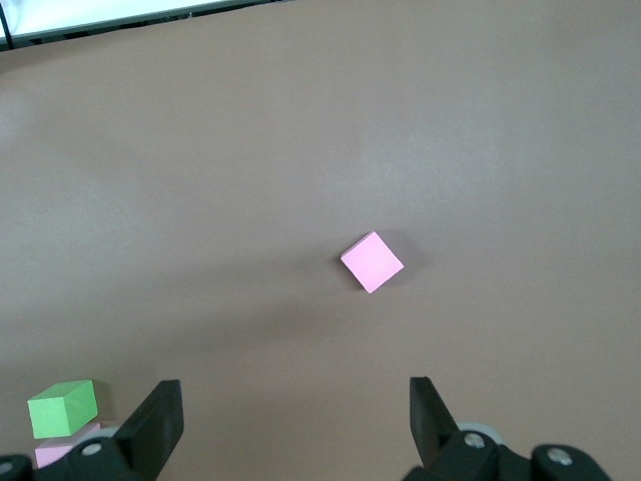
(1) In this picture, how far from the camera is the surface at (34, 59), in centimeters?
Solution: 59.7 cm.
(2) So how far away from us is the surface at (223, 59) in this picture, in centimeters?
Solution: 57.6 cm.
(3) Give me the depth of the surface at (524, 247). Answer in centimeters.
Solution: 56.4 cm.
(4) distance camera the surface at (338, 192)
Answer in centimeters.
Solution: 57.9 cm.
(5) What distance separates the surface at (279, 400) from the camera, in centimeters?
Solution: 60.9 cm.
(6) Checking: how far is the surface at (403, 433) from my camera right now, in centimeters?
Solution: 59.8 cm.
